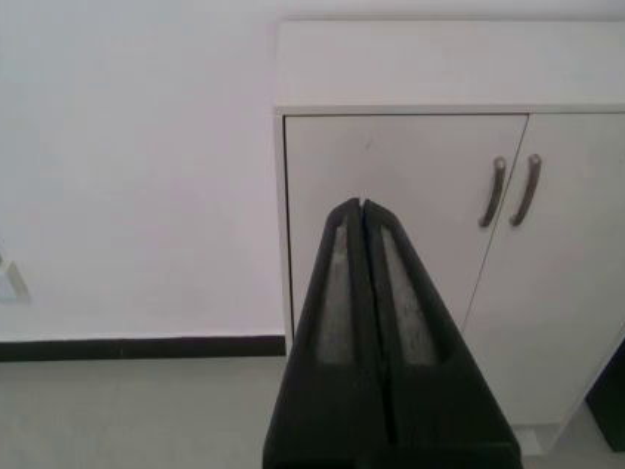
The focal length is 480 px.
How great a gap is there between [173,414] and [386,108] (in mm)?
840

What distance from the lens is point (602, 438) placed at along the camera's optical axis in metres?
0.999

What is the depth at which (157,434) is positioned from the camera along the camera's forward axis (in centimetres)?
99.3

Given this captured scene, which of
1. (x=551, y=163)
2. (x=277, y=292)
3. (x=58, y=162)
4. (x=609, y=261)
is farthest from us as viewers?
(x=277, y=292)

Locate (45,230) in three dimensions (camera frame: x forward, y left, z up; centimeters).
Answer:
(87.7, 48.2, 0.8)

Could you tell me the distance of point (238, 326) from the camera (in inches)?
42.07

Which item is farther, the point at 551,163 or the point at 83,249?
the point at 83,249

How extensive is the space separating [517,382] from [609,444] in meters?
0.399

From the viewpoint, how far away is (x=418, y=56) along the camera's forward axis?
1.784ft

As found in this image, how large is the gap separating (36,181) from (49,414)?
52.2 cm

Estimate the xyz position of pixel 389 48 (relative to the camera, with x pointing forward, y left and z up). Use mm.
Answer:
(569, -90, 220)

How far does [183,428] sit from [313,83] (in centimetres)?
80.4

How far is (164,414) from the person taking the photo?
1.021 meters

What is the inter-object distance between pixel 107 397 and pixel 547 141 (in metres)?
0.989

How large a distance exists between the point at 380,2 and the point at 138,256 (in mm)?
616

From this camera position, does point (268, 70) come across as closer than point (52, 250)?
Yes

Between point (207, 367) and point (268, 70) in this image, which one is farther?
point (207, 367)

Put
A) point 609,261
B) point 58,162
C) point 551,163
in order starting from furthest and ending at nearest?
1. point 58,162
2. point 609,261
3. point 551,163

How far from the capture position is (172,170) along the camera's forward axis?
0.805 meters

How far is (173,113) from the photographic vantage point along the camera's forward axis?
74.3 centimetres

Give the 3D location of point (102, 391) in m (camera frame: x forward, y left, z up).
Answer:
(1.056, 0.458, -0.341)

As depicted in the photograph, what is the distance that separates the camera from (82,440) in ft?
3.239

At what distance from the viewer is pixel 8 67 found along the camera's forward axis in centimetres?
69.2
